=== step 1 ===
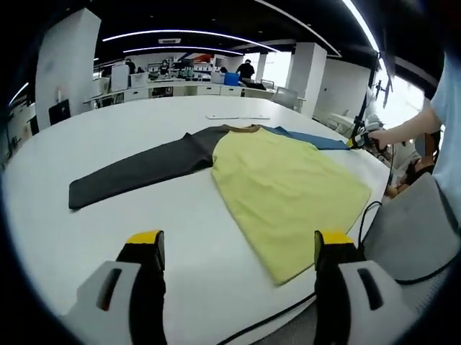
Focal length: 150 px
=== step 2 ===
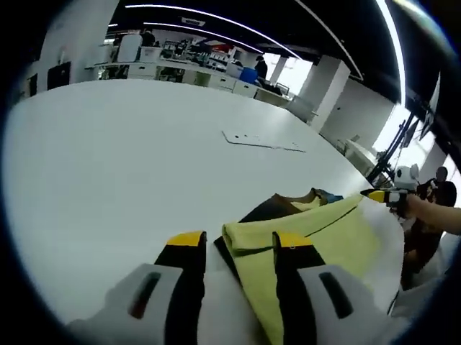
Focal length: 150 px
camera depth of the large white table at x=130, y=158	19 cm
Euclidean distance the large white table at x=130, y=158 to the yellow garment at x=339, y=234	38 cm
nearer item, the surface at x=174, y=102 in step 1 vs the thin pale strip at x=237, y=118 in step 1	the thin pale strip at x=237, y=118 in step 1
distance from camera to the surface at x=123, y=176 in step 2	17 cm
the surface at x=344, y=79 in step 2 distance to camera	310 cm
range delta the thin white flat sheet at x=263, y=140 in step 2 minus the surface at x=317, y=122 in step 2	-347 cm
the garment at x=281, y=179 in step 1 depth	28 cm
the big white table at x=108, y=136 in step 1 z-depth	34 cm
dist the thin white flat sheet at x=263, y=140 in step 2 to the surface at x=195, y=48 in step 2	578 cm
